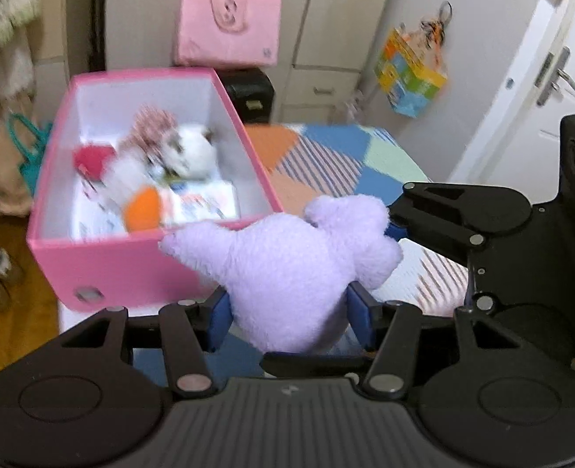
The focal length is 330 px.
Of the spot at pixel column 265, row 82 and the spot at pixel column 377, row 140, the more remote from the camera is the spot at pixel column 265, row 82.
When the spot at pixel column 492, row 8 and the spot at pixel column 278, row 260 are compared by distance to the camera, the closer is the spot at pixel column 278, row 260.
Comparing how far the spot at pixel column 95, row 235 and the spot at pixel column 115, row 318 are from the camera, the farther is the spot at pixel column 95, row 235.
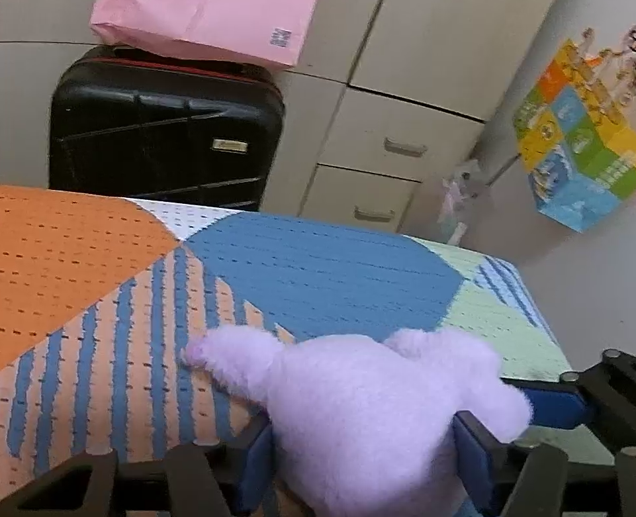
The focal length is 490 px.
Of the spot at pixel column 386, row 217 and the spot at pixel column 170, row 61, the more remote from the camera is the spot at pixel column 386, row 217.
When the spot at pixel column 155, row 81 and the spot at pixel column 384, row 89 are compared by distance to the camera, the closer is the spot at pixel column 155, row 81.
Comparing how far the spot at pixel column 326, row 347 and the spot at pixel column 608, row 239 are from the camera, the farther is the spot at pixel column 608, row 239.
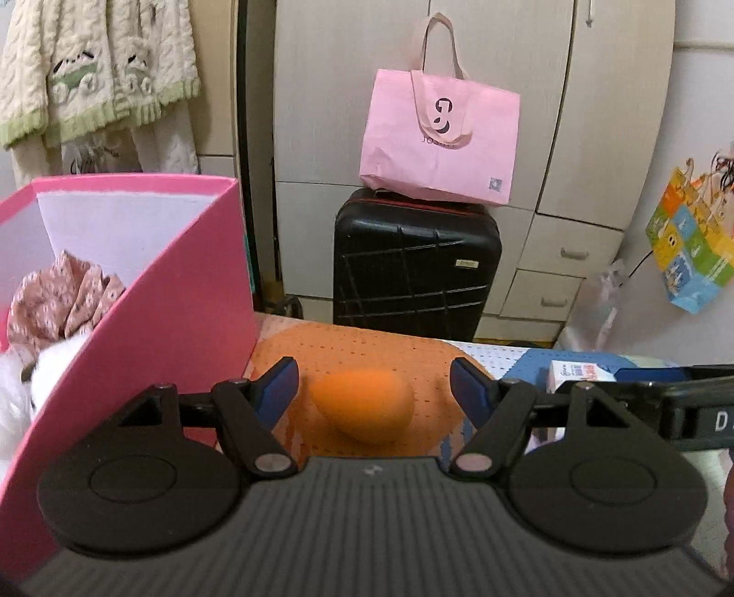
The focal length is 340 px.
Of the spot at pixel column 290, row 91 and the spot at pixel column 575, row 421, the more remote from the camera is the spot at pixel column 290, row 91.
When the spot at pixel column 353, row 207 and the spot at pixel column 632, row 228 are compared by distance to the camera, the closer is the spot at pixel column 353, row 207.
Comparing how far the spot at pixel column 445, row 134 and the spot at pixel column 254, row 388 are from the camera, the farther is the spot at pixel column 445, row 134.
